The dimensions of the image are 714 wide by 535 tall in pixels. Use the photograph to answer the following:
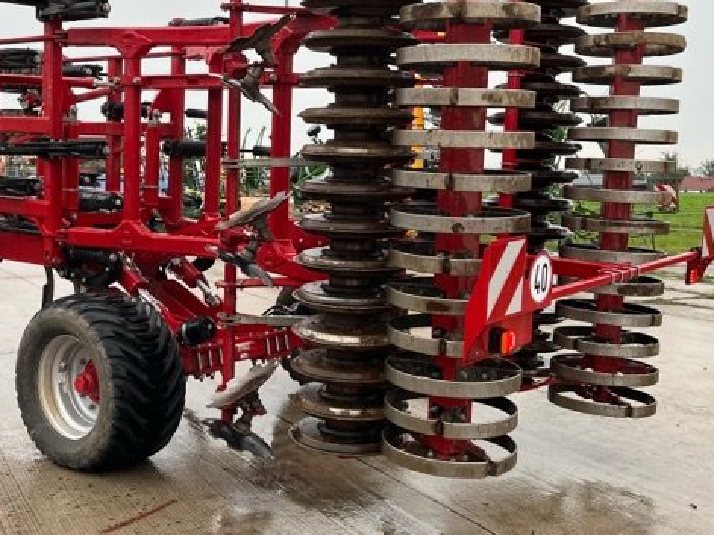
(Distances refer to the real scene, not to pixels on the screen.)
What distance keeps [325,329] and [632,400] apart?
5.87ft

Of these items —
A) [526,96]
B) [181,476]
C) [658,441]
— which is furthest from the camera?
[658,441]

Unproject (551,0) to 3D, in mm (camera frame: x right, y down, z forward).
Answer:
(847, -1173, 4344)

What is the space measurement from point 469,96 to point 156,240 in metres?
1.80

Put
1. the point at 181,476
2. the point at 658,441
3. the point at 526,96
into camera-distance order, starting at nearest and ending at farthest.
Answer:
1. the point at 526,96
2. the point at 181,476
3. the point at 658,441

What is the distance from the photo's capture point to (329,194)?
364cm

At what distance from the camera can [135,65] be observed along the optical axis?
4499 millimetres

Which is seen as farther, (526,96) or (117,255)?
(117,255)

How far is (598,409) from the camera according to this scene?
4.38 m

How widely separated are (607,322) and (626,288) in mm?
173

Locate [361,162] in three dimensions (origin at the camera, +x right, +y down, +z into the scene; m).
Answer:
(0.02, -0.39, 3.66)

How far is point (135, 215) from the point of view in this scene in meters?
4.61

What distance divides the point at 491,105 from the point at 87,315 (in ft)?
6.67

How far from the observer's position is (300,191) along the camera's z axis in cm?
372

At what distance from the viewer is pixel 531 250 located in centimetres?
475

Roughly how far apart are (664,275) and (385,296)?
394 inches

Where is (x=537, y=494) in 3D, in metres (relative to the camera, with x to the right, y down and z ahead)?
(0.78, 0.99, 4.41)

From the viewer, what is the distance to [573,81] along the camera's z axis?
443cm

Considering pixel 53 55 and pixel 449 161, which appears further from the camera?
pixel 53 55

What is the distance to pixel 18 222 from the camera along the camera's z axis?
556cm

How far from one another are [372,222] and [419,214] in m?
0.27

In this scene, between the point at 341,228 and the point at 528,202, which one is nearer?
the point at 341,228

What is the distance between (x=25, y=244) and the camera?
17.4 ft
